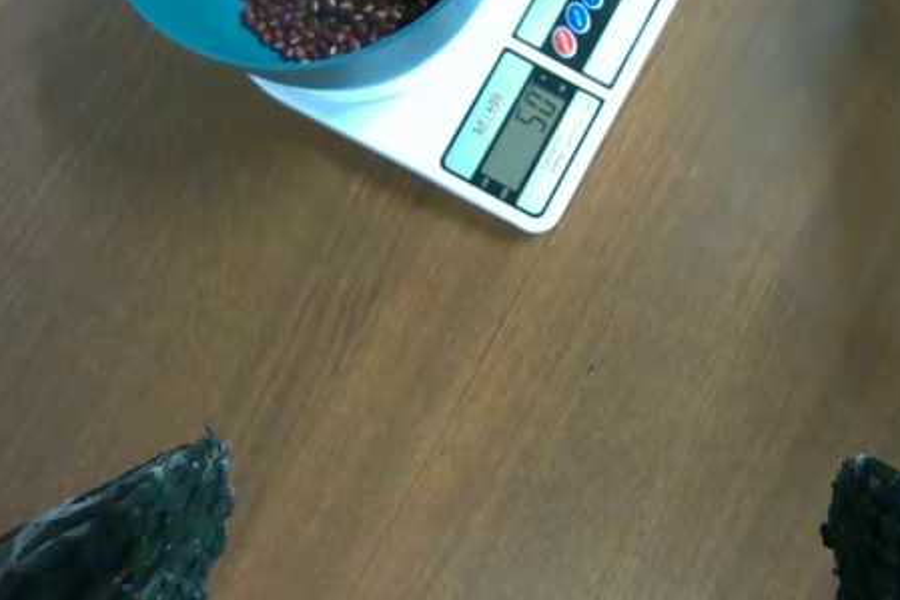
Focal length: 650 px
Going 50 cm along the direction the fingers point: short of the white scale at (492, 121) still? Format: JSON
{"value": false}
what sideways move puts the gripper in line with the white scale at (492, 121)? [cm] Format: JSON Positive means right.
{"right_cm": -2.3}
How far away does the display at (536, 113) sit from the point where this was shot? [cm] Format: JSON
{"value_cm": 31.7}
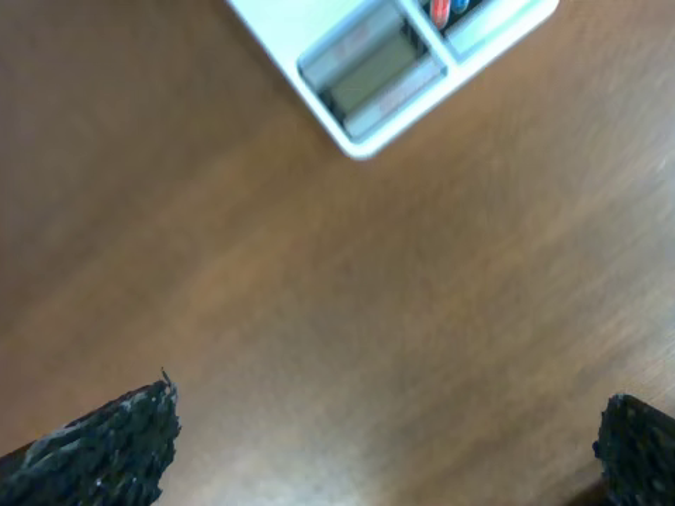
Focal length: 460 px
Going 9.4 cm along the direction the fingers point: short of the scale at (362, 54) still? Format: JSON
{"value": true}
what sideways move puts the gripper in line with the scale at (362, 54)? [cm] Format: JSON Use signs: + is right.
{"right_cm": -1.9}
